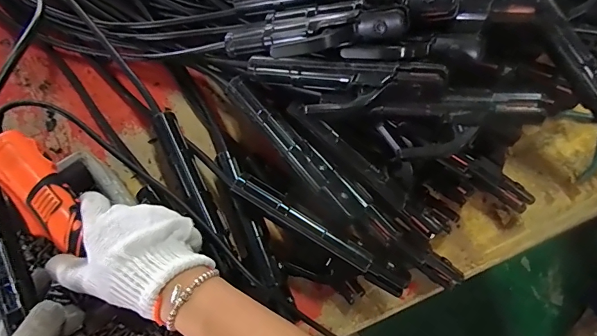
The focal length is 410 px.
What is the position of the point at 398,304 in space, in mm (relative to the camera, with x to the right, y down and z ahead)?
(109, 148, 445)

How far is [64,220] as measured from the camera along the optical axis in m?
0.373

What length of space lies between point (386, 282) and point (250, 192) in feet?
0.519

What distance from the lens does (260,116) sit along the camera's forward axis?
16.45 inches

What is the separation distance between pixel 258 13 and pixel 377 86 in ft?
0.617

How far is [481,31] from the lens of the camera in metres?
0.376

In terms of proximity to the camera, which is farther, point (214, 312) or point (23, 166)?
point (23, 166)

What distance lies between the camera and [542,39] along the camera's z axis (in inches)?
15.35

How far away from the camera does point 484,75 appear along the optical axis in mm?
414

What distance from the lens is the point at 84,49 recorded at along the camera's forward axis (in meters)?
0.525

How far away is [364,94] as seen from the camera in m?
0.359

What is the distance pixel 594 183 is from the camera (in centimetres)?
49.6

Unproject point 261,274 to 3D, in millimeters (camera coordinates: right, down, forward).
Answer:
(-37, 107, 412)

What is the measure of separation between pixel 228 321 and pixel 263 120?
7.81 inches

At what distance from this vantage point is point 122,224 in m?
0.348

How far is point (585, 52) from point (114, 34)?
52.0 centimetres

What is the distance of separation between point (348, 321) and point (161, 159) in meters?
0.279

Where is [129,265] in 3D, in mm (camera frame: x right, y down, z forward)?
(-134, 78, 325)

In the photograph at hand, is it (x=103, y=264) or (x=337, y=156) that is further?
(x=337, y=156)

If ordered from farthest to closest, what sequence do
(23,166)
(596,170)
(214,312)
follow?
1. (596,170)
2. (23,166)
3. (214,312)

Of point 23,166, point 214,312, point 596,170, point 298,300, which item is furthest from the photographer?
point 596,170

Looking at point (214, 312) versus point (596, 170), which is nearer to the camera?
point (214, 312)

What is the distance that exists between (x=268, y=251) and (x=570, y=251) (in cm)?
120.9
